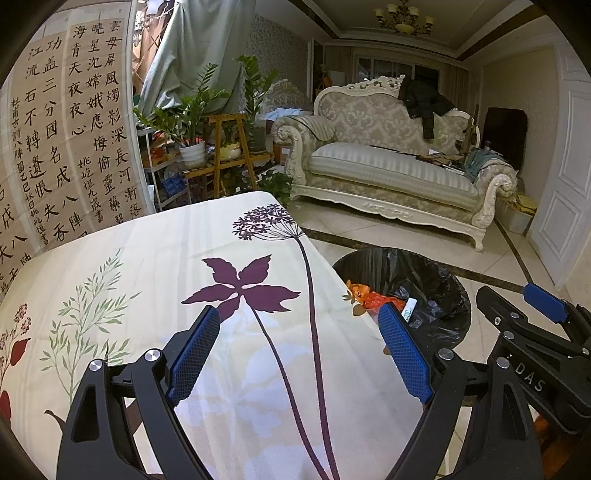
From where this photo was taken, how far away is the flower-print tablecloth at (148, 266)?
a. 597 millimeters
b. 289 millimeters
b
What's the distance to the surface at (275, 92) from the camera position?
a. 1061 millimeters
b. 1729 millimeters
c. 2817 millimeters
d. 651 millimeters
c
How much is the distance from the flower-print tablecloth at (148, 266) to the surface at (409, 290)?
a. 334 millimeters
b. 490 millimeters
b
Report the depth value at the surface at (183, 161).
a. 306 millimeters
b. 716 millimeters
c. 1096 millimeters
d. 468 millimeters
c
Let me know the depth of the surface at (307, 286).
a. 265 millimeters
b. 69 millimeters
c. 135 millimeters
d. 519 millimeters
a
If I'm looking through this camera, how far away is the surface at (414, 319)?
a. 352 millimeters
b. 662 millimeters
a
